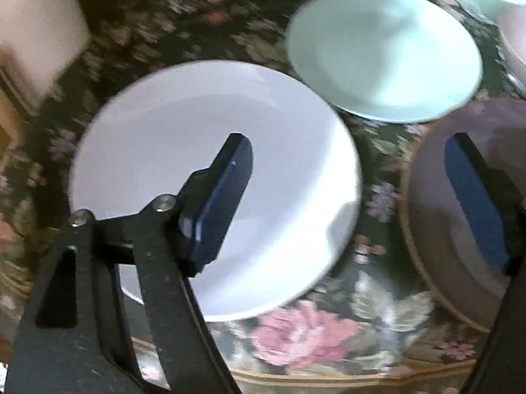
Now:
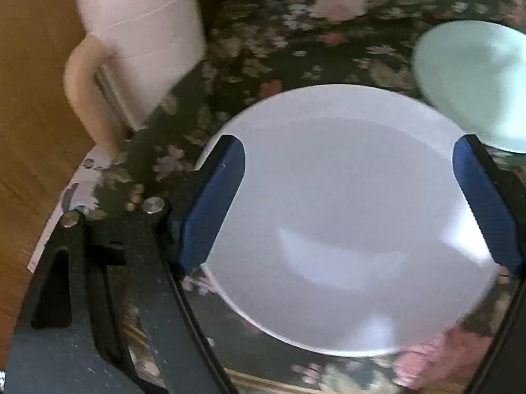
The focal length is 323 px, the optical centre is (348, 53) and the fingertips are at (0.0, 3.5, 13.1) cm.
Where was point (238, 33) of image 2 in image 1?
[129, 21]
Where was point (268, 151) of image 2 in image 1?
[140, 128]
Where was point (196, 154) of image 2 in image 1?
[86, 135]
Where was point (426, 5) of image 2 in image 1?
out of view
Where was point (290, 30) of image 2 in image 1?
[176, 13]
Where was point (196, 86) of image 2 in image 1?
[79, 75]
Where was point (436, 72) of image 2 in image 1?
[314, 43]
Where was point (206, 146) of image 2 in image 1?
[89, 127]
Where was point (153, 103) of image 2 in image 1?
[43, 93]
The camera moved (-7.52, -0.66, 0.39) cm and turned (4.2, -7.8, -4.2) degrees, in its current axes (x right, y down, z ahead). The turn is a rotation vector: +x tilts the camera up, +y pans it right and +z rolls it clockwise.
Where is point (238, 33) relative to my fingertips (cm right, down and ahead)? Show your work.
In image 1: (129, 21)
Lens distortion: too large to triangulate
Depth ~ 30.1 cm
Right of the camera ~ -10.7 cm
Down from the camera ~ -2.0 cm
From the fingertips = (right, down, depth) - fingertips = (-10.7, -2.0, 30.1) - (0.0, 3.5, 13.1) = (-10.7, -5.5, 17.0) cm
Would the fingertips close on that exact spot? no
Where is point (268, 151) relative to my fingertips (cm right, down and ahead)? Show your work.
In image 1: (140, 128)
Lens distortion: too large to triangulate
Depth ~ 21.0 cm
Right of the camera ~ -5.5 cm
Down from the camera ~ 6.7 cm
From the fingertips = (right, down, depth) - fingertips = (-5.5, 6.7, 21.0) - (0.0, 3.5, 13.1) = (-5.5, 3.2, 7.9) cm
Would the fingertips close on that exact spot? no
